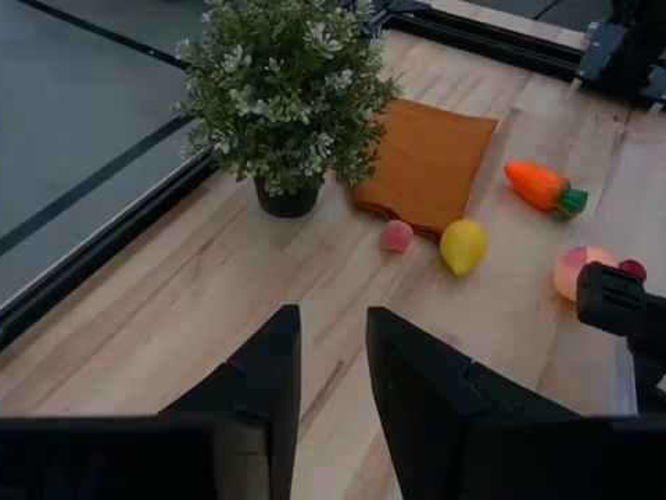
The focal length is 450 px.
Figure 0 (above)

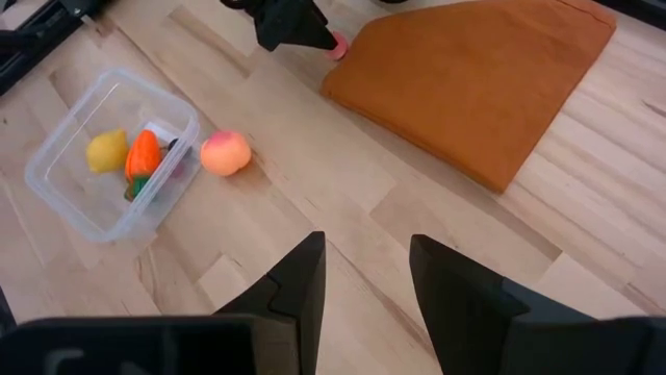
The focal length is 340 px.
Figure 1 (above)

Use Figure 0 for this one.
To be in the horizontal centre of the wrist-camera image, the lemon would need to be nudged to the left.
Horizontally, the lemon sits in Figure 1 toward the left.
